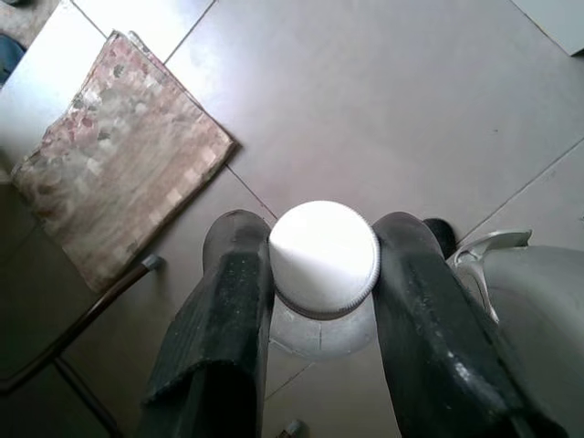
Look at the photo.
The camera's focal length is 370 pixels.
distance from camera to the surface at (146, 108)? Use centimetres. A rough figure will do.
70
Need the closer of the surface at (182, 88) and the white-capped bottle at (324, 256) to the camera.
white-capped bottle at (324, 256)
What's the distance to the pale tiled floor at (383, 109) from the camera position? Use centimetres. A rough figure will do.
62
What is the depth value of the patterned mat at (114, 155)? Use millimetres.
718
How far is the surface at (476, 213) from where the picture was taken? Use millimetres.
610
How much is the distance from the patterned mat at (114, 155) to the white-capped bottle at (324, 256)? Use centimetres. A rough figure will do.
74
